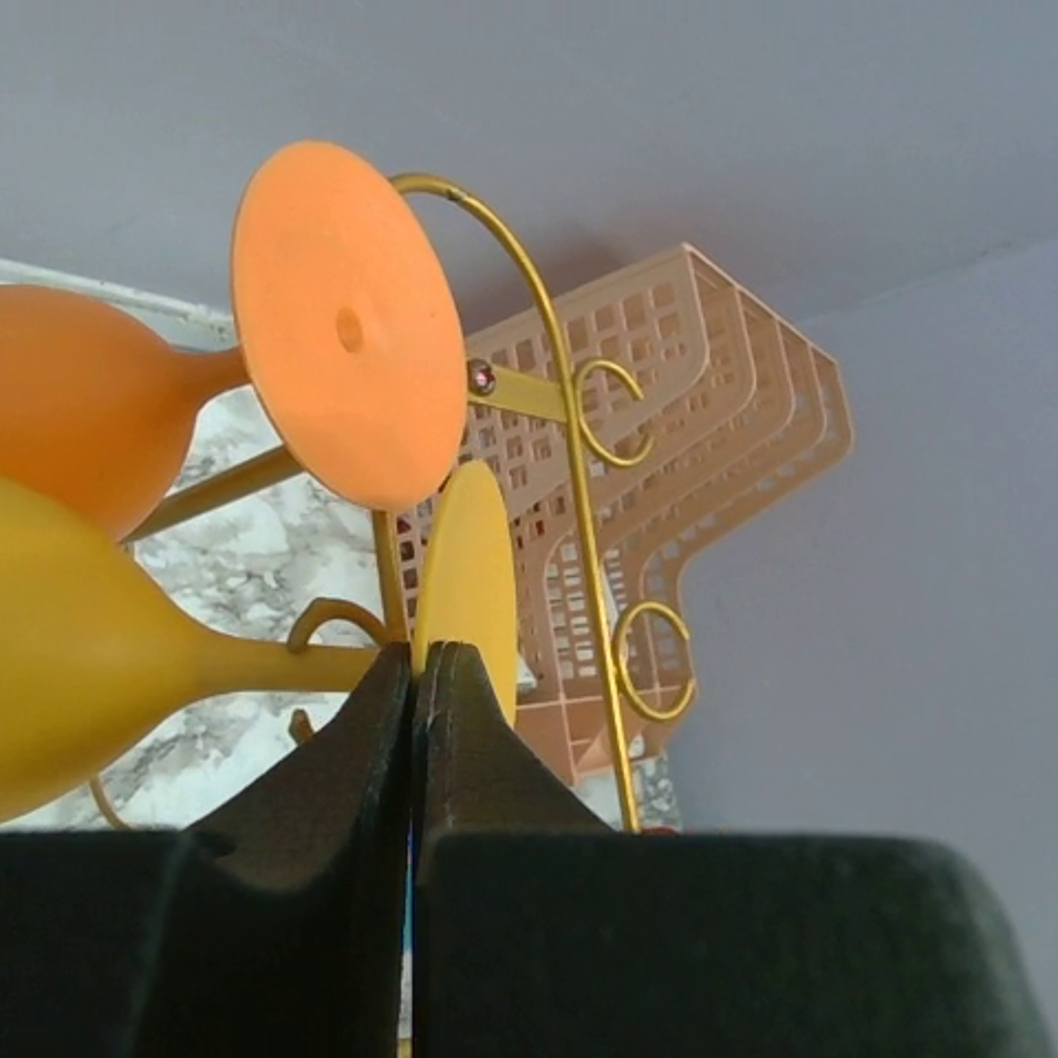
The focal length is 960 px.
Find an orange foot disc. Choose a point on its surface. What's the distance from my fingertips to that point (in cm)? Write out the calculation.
Where the fingertips would meet: pixel (422, 661), depth ≈ 14.9 cm
Orange foot disc: pixel (353, 347), depth ≈ 18.8 cm
Forward = object depth − fingertip depth = 18.8 − 14.9 = 3.9 cm
Right of the fingertips ≈ -1.6 cm
Down from the fingertips ≈ -5.7 cm
Distance = √(forward² + right² + down²) = √(3.9² + (-1.6)² + (-5.7)²) = 7.1 cm
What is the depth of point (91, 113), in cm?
40.6
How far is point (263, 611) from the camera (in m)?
0.607
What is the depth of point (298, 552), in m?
0.643
